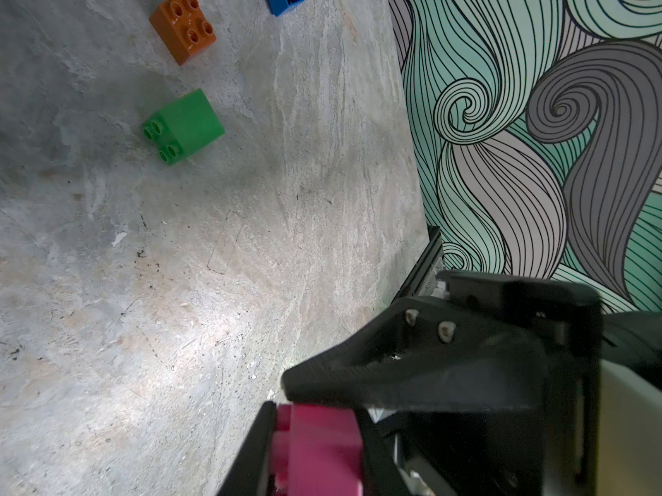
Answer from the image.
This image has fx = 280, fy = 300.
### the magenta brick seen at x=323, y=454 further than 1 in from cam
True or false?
True

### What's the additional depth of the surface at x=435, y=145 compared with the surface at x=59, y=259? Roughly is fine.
Roughly 18 in

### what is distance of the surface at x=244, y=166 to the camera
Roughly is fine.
Roughly 11 in

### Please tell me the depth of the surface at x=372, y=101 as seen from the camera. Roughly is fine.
Roughly 18 in

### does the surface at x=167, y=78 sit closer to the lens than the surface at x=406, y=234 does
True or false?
True

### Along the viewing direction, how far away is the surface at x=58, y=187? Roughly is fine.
Roughly 6 in

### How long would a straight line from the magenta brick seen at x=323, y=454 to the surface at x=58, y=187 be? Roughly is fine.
Roughly 8 in

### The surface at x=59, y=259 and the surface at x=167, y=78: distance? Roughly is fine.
Roughly 6 in

